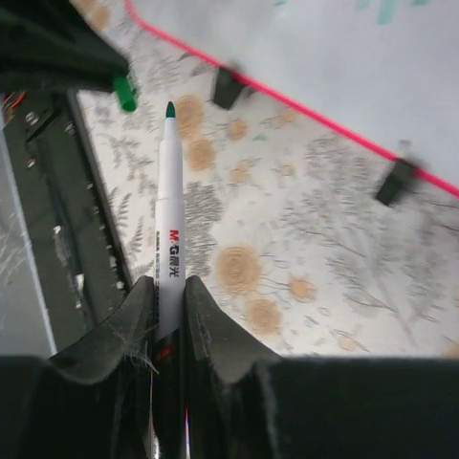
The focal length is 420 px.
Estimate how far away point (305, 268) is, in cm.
30.4
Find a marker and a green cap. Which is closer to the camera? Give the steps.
Marker: pixel (169, 209), depth: about 13.4 cm
Green cap: pixel (121, 83), depth: about 24.3 cm
Compare the depths: 13.4 < 24.3
Closer: marker
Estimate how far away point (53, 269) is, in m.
0.47
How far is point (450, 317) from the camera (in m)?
0.25
